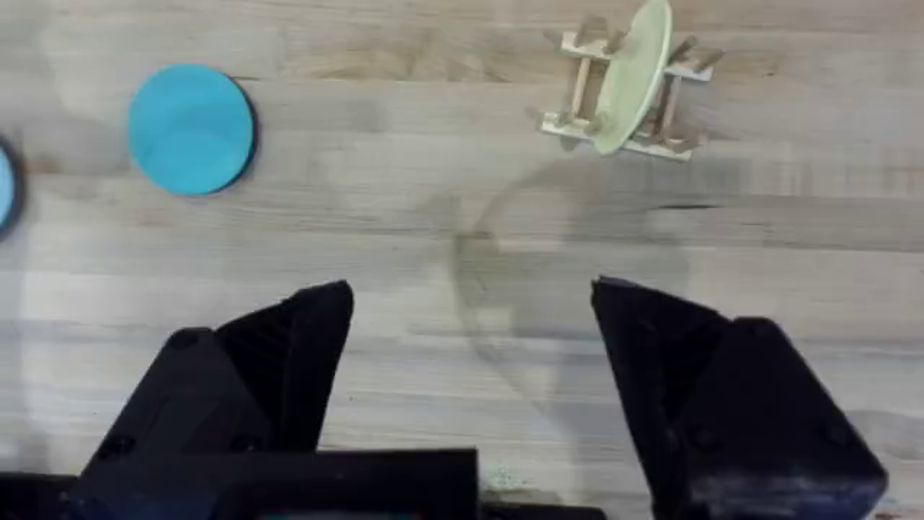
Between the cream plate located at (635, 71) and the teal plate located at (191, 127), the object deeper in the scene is the teal plate.
